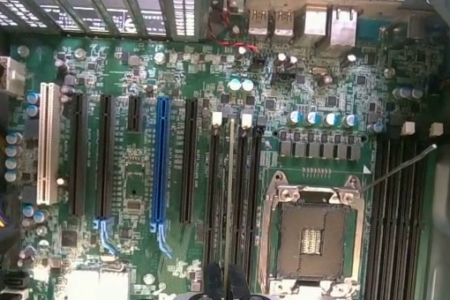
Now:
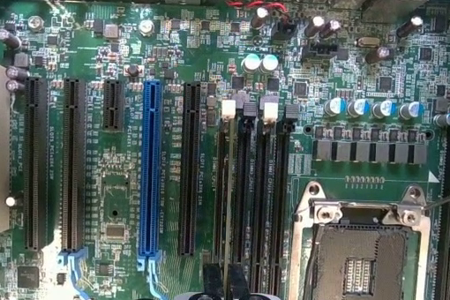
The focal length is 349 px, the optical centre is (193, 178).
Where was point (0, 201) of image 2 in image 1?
[53, 181]
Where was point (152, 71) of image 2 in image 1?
[163, 90]
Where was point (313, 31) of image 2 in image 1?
[279, 63]
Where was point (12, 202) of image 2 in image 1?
[62, 182]
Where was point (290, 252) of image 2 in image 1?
[261, 223]
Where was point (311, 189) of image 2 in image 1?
[277, 176]
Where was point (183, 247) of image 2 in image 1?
[184, 217]
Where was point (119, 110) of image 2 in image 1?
[139, 118]
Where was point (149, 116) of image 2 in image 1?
[161, 122]
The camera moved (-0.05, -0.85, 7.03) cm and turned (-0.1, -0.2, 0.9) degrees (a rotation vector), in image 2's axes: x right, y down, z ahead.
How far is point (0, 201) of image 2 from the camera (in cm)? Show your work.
In image 1: (53, 181)
Lens distortion: small
Without the rotation = (53, 181) rotated by (0.1, 0.2, -0.9) degrees = (54, 183)
Shift in x = 54 − 0 = 54 px
Pixels from centre = 54 − 193 = -139 px
Depth = (focal length × move right − pixels from centre × move ahead) / shift = (349 × (-0.05) − (-139) × 7.03) / 54 = (-17.45 − (-977.17)) / 54 = 959.72 / 54 = 17.8 cm
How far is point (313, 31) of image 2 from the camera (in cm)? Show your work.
In image 1: (279, 63)
Lens distortion: small
Without the rotation = (279, 63) rotated by (0.1, 0.2, -0.9) degrees = (279, 61)
Shift in x = 279 − 313 = -34 px
Pixels from centre = 279 − 193 = 86 px
Depth = (focal length × move right − pixels from centre × move ahead) / shift = (349 × (-0.05) − 86 × 7.03) / (-34) = (-17.45 − 604.58) / (-34) = -622.03 / (-34) = 18.3 cm
